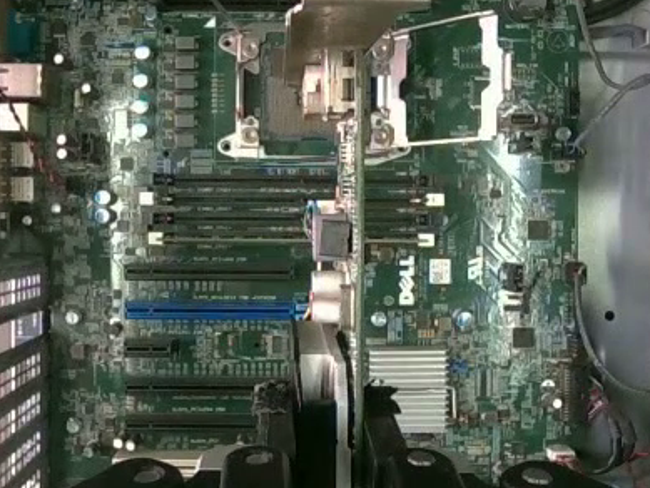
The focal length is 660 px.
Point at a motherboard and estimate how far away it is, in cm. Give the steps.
Location: (196, 221)
Opposite edges: (24, 208), (576, 197)
Size in the image = √((576 − 24)² + (208 − 197)²) = 552 px
Physical size ≈ 29.5 cm
Distance = focal length × physical size / size in the image = 660 × 29.5 / 552 = 35.3 cm
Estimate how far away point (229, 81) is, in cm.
35.3
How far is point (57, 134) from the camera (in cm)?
35.0
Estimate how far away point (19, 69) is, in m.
0.324
